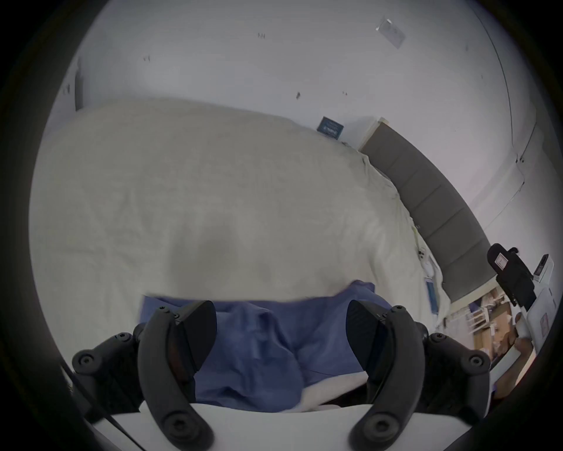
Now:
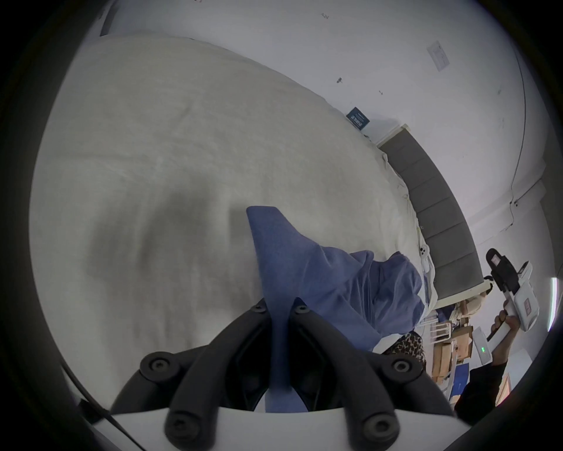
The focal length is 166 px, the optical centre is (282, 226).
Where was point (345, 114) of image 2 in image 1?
[315, 128]
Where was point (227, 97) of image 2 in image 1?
[157, 173]
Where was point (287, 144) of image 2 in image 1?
[207, 202]
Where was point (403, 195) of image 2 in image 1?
[391, 197]
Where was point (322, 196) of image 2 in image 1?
[240, 245]
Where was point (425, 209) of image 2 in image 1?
[418, 204]
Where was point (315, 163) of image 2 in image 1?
[239, 210]
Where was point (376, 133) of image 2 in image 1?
[355, 136]
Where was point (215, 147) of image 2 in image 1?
[141, 231]
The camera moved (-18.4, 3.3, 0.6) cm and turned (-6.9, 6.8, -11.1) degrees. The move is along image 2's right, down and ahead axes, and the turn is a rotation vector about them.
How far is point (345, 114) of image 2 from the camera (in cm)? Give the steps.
In image 1: (315, 128)
Lens distortion: too large to triangulate
Estimated depth ≈ 94.7 cm
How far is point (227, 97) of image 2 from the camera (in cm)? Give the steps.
In image 1: (157, 173)
Lens distortion: too large to triangulate
Estimated depth ≈ 24.3 cm
